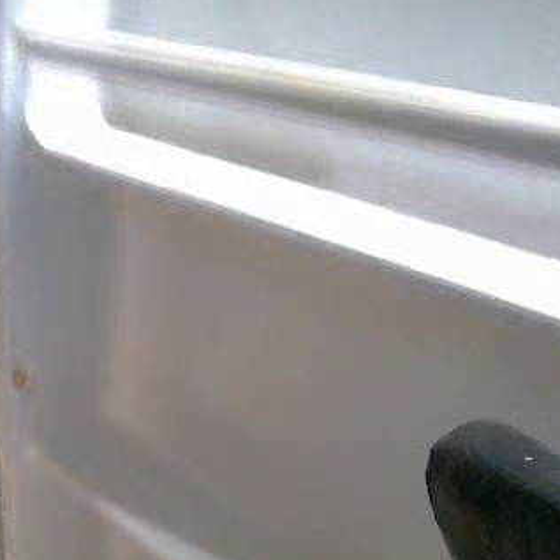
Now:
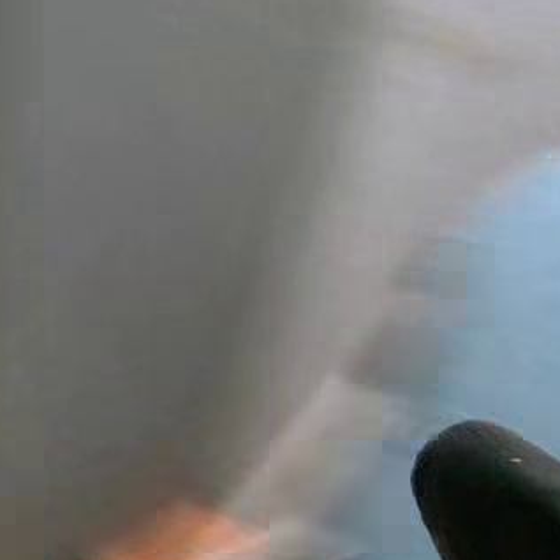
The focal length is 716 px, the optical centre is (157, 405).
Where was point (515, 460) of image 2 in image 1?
on the gripper
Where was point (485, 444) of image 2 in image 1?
on the gripper
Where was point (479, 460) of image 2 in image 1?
on the gripper
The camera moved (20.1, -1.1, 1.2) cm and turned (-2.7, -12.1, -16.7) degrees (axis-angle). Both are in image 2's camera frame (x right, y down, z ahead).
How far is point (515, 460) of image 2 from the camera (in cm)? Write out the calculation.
Match in image 1: it moves with the camera, so can't triangulate
Depth ≈ 8.4 cm
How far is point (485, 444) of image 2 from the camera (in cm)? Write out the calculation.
Match in image 1: it moves with the camera, so can't triangulate
Depth ≈ 9.1 cm
